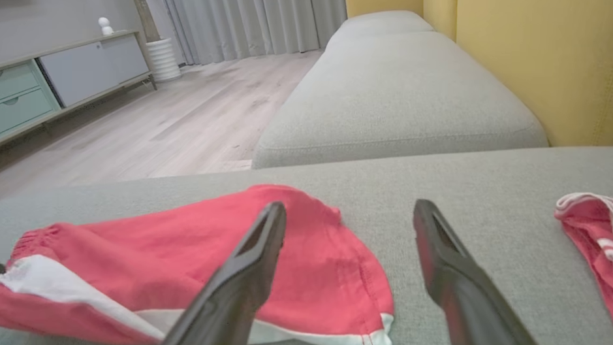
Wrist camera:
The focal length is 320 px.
> Next: the yellow backrest @ (612, 42) or the shorts @ (188, 244), which is closer to the camera?
[A] the shorts
[B] the yellow backrest
A
> what depth is point (215, 104) at
[A] 3353 millimeters
[B] 2277 millimeters
B
> Measure the yellow backrest @ (612, 42) to the shorts @ (188, 244), straight line.
[A] 2436 millimeters
[B] 1515 millimeters
[C] 587 millimeters
[D] 943 millimeters
C
> How far is point (263, 63) from me, looking through this camera?
[A] 5119 millimeters
[B] 1434 millimeters
[C] 3349 millimeters
[D] 2191 millimeters
C
> Which of these two is further from the camera: point (399, 210), point (230, 94)?
[A] point (399, 210)
[B] point (230, 94)
B
> i need the depth for point (300, 322)
[A] 195 millimeters
[B] 619 millimeters
[C] 347 millimeters
A
> Work out how far point (501, 247) is from the camera's viewpoint.
[A] 239 millimeters
[B] 344 millimeters
[C] 495 millimeters
A
> What's the distance to point (52, 19) from the camera position?
[A] 3604 millimeters
[B] 2460 millimeters
B
